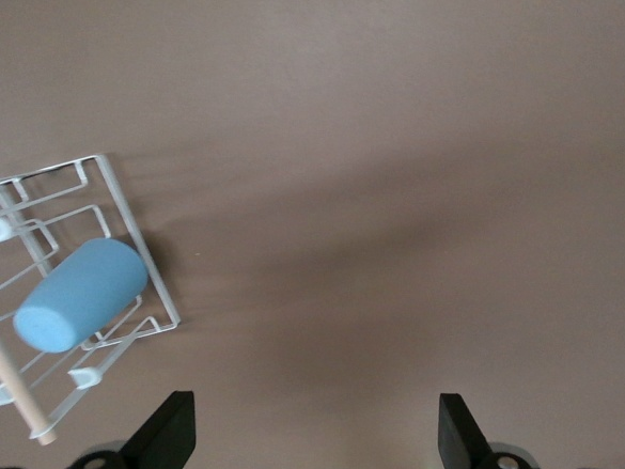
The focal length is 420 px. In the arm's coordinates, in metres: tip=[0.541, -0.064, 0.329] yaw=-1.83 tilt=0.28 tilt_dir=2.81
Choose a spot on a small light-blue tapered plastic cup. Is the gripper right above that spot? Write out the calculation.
Small light-blue tapered plastic cup: at (80, 293)
Going straight down, the gripper lands at: (341, 193)
Offset right in the picture ~ -0.234 m
Offset up in the picture ~ -0.056 m
Picture right, in the arm's axes = (cos(yaw), sin(yaw)) = (cos(-1.83), sin(-1.83)) = (-0.256, -0.967)
Picture up, in the arm's axes = (-sin(yaw), cos(yaw)) = (0.967, -0.256)
Move = offset right * picture right + offset up * picture up = -0.234 * (-0.256, -0.967) + (-0.056) * (0.967, -0.256) = (0.006, 0.241) m
Target = tip + move = (0.541, -0.064) + (0.006, 0.241) = (0.547, 0.177) m
Length of the move = sqrt(0.006**2 + 0.241**2) = 0.241 m
Lined up (within 0.02 m)? 0.241 >= 0.02, so no
